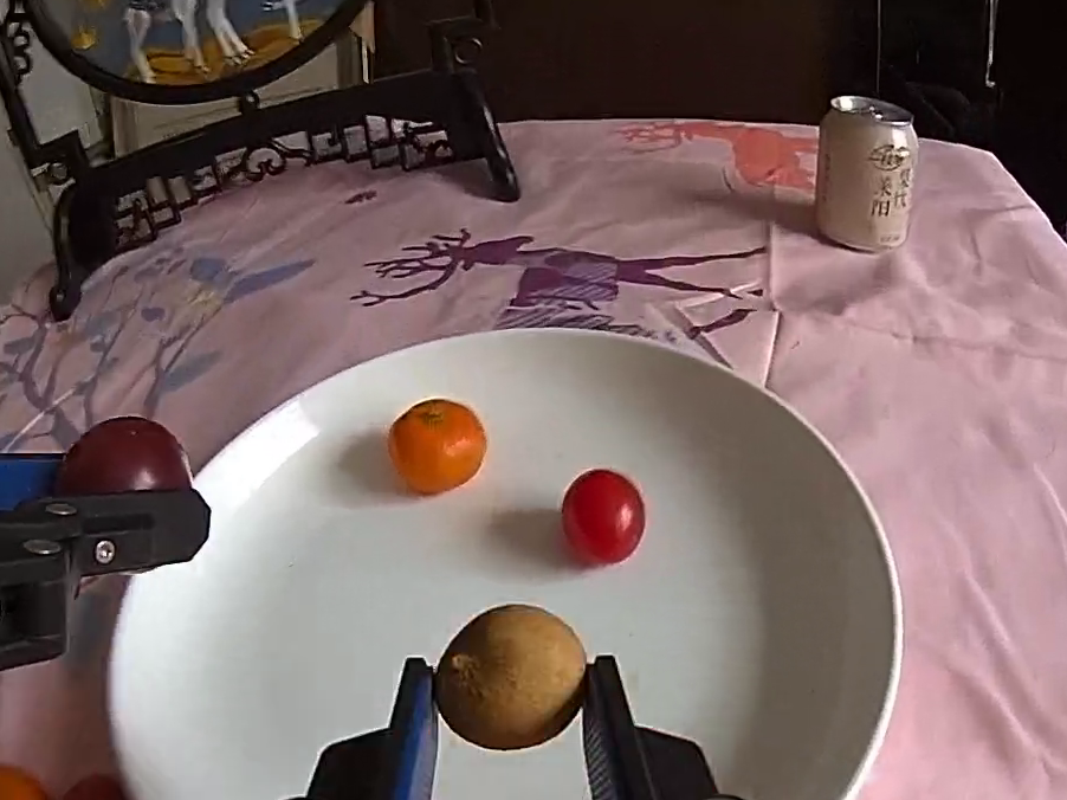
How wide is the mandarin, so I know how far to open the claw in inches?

1.5

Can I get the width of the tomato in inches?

1.1

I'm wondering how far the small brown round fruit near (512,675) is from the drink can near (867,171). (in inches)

15.8

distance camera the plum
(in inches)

6.4

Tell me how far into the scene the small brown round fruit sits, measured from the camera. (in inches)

4.6

